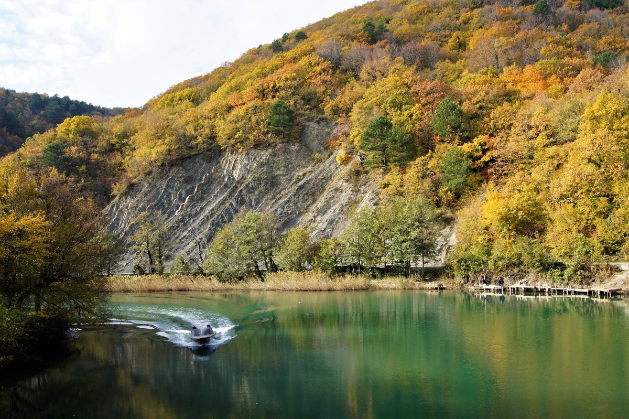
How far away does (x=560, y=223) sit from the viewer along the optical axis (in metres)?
37.5

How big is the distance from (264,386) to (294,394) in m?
1.55

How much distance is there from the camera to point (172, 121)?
259 ft

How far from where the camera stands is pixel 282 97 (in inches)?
2864

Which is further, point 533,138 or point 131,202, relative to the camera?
point 131,202

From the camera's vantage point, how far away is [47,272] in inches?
857

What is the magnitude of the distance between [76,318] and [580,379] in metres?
24.6

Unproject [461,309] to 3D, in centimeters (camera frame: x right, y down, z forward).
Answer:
(954, 652, 3053)

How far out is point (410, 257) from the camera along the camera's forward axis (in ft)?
146

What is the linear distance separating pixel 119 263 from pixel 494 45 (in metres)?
64.7

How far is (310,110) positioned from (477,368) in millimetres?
59906

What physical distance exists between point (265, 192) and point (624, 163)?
135 feet

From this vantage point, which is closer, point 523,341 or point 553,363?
point 553,363

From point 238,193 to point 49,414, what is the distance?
164ft

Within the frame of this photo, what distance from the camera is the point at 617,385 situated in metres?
14.8

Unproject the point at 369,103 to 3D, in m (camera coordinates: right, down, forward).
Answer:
(7.48, -14.40, 63.44)

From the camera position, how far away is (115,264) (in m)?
58.0

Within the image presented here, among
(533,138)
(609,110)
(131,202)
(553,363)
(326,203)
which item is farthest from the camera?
(131,202)

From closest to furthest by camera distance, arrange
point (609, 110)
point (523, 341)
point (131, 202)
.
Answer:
point (523, 341)
point (609, 110)
point (131, 202)

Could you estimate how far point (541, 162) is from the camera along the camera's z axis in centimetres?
4588

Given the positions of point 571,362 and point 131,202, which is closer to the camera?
point 571,362

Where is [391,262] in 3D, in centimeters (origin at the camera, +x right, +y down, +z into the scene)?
(766, 528, 4675)

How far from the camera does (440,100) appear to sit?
198ft
